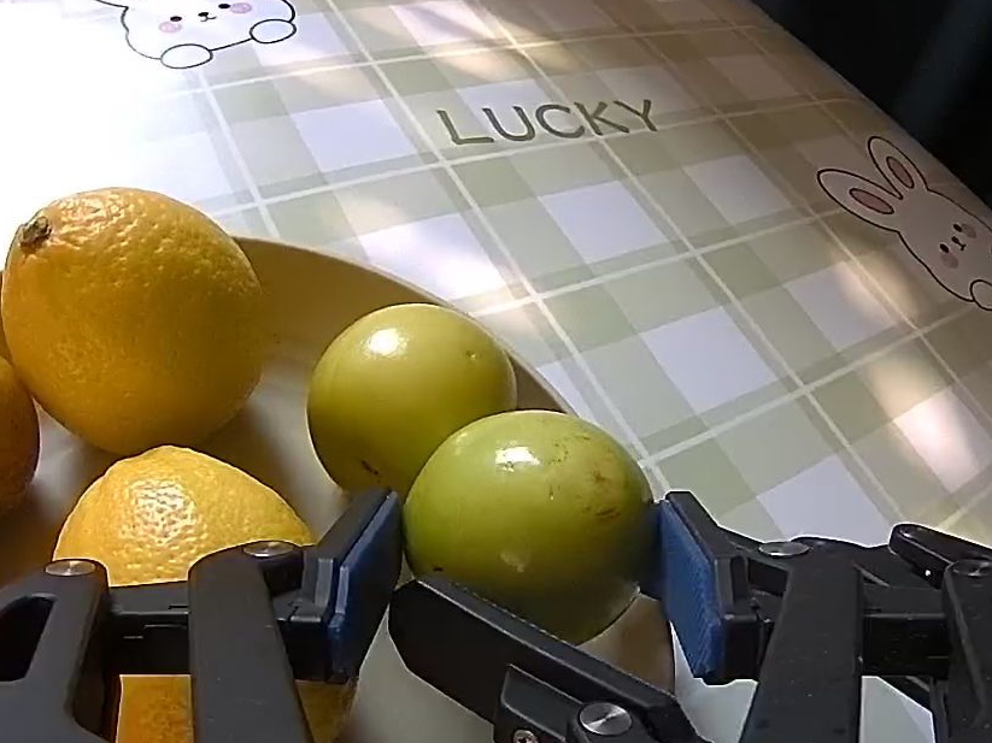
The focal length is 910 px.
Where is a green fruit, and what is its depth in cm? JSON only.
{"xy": [527, 507], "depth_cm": 14.0}
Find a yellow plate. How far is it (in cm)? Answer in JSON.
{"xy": [312, 290], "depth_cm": 21.6}
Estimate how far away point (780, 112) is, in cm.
37.6
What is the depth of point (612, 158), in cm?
32.0
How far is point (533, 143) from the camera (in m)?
0.315
